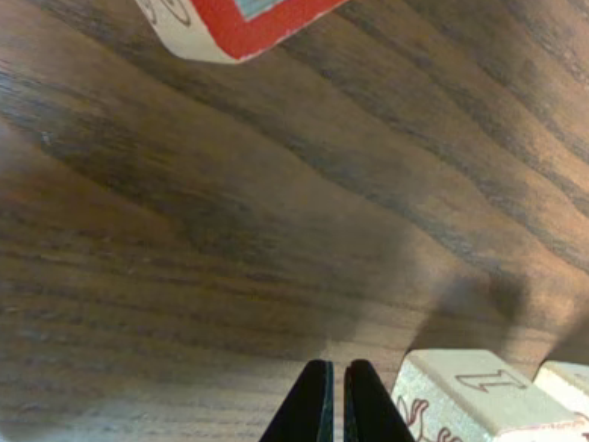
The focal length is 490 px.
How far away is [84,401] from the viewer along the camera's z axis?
0.089 m

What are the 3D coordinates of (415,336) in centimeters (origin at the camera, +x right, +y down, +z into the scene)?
(2.9, 2.8, 11.7)

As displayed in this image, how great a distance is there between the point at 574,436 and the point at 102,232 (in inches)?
4.26

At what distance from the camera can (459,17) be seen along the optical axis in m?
0.094

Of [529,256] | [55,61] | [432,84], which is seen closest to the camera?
[55,61]

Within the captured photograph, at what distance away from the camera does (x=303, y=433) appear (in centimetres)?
6.5

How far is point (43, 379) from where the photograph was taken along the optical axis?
85 mm

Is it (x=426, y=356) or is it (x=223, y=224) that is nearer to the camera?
(x=223, y=224)

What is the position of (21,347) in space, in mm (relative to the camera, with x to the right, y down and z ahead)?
(-43, 20, 82)

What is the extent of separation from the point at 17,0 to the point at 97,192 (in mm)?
28

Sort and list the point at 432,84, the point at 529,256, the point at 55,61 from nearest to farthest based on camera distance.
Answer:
the point at 55,61 < the point at 432,84 < the point at 529,256

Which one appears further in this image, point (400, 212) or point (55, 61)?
point (400, 212)

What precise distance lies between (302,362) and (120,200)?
51 mm

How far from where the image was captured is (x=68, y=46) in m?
0.071

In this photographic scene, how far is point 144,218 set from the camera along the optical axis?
0.271 ft

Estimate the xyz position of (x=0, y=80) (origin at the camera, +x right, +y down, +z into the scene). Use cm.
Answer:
(-4.0, -1.9, 6.9)

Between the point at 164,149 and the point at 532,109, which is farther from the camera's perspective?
the point at 532,109

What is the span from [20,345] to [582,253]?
137mm

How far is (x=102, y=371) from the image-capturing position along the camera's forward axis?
88 mm

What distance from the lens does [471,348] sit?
0.127m

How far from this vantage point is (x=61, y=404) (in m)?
0.088

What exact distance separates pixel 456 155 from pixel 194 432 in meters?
0.079

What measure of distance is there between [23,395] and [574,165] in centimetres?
13.0
